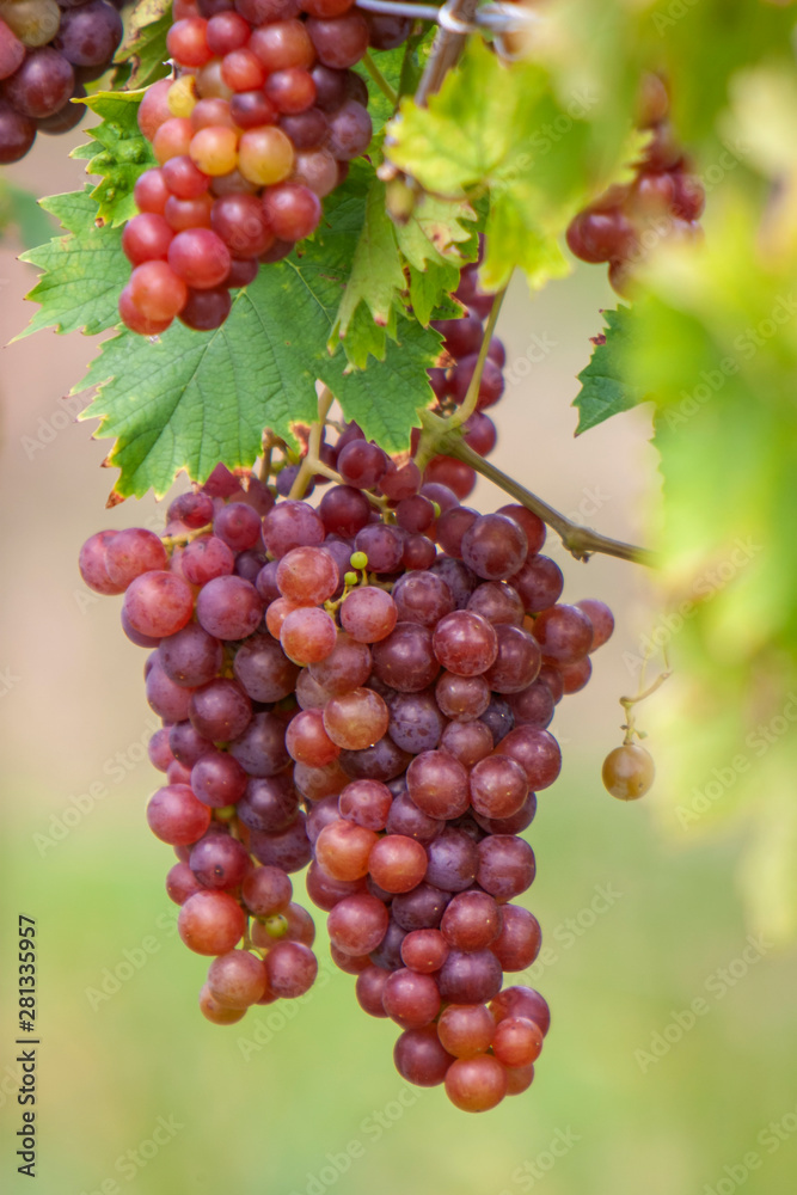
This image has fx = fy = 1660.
**Question:** What's the physical length of the grape bunch seen at <361, 733>?
**Answer:** Taking its longest dimension, the grape bunch seen at <361, 733> measures about 15.8 cm.

**Question:** Jaw opening for the grape stem seen at <526, 497>?
**Answer:** Side to side, the width of the grape stem seen at <526, 497> is about 0.4 cm.

**Question:** Hey, how wide's the grape bunch seen at <361, 733>?
**Answer:** The grape bunch seen at <361, 733> has a width of 10.7 cm.

